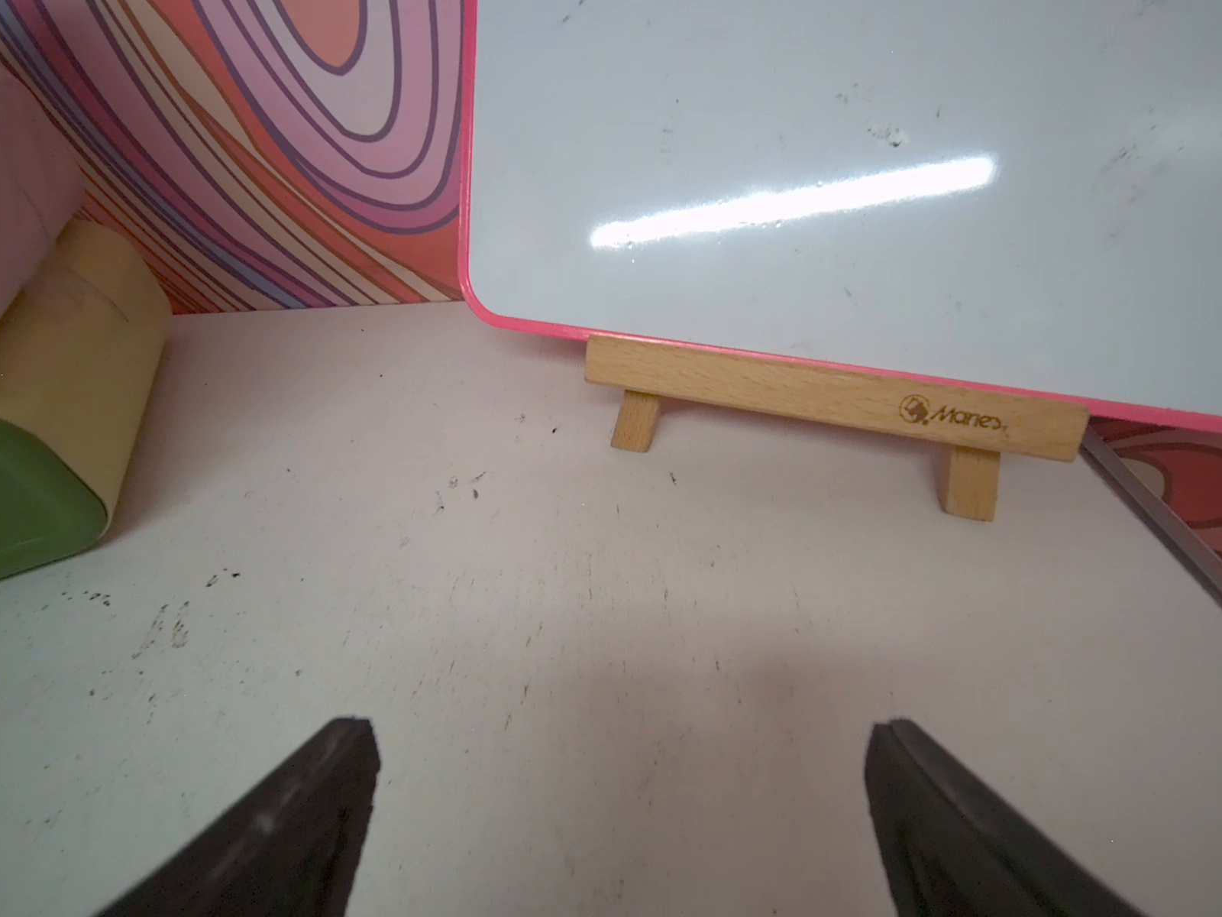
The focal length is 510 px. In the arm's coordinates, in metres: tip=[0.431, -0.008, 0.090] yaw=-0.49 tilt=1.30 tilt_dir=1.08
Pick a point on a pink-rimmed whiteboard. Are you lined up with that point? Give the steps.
Pink-rimmed whiteboard: pixel (1069, 202)
Spot straight below the gripper: (633, 866)
Offset right in the picture: about 0.160 m
Offset up in the picture: about 0.160 m
Picture right, in the arm's axes = (cos(yaw), sin(yaw)) = (cos(-0.49), sin(-0.49)) = (0.882, -0.471)
Picture up, in the arm's axes = (-sin(yaw), cos(yaw)) = (0.471, 0.882)
Move = offset right * picture right + offset up * picture up = 0.160 * (0.882, -0.471) + 0.160 * (0.471, 0.882) = (0.216, 0.066) m
Goal = tip + move = (0.431, -0.008) + (0.216, 0.066) = (0.647, 0.058) m
Length of the move = sqrt(0.216^2 + 0.066^2) = 0.226 m
Lined up (within 0.02 m)? 0.226 >= 0.02, so no
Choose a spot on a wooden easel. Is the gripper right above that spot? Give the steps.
Wooden easel: pixel (987, 425)
Spot straight below the gripper: (633, 866)
Offset right in the picture: about 0.137 m
Offset up in the picture: about 0.117 m
Picture right, in the arm's axes = (cos(yaw), sin(yaw)) = (cos(-0.49), sin(-0.49)) = (0.882, -0.471)
Picture up, in the arm's axes = (-sin(yaw), cos(yaw)) = (0.471, 0.882)
Move = offset right * picture right + offset up * picture up = 0.137 * (0.882, -0.471) + 0.117 * (0.471, 0.882) = (0.176, 0.039) m
Goal = tip + move = (0.431, -0.008) + (0.176, 0.039) = (0.607, 0.031) m
Length of the move = sqrt(0.176^2 + 0.039^2) = 0.180 m
Lined up (within 0.02 m)? 0.180 >= 0.02, so no
